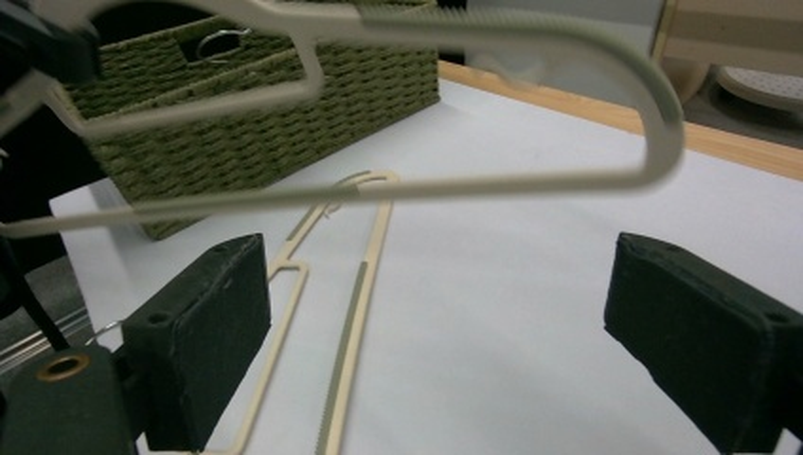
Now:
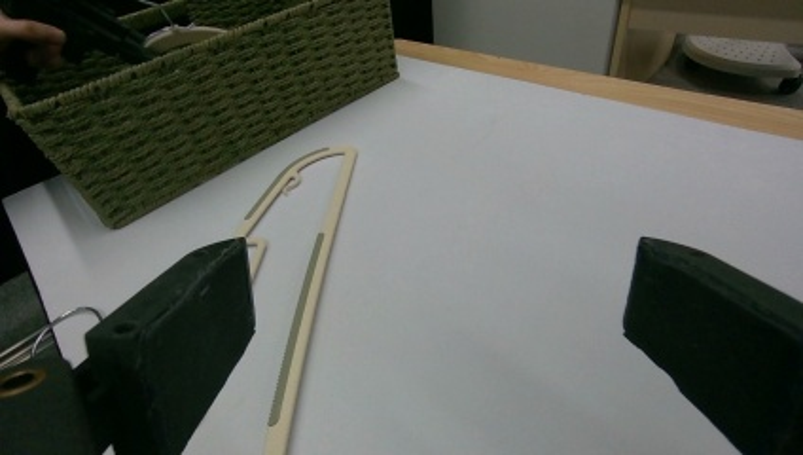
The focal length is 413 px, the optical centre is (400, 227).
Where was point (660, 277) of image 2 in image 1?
on the gripper
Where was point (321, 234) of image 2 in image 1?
[364, 262]
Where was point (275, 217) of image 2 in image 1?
[317, 239]
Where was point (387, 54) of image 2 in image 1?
[430, 78]
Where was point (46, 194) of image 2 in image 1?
[91, 199]
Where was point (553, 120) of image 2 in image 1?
[600, 156]
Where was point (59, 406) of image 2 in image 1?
on the gripper
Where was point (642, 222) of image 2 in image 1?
hidden
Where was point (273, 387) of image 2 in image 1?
[318, 421]
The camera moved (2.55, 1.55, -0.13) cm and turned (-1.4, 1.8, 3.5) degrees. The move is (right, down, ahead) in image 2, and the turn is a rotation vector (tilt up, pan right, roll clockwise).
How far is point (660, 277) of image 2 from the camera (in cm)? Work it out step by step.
In image 1: it moves with the camera, so can't triangulate
Depth by eye: about 8.2 cm
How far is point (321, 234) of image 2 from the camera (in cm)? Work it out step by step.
In image 1: (364, 262)
Lens distortion: small
Without the rotation = (364, 262) rotated by (1.4, -1.8, -3.5) degrees = (353, 254)
Disparity in x = 353 - 321 = 32 px
Pixels from centre = 353 - 400 = -47 px
Depth = (focal length * move right - pixels from centre * move ahead) / disparity = (413 * 2.55 - (-47) * (-0.13)) / 32 = (1053.15 - 6.11) / 32 = 1047.04 / 32 = 32.7 cm
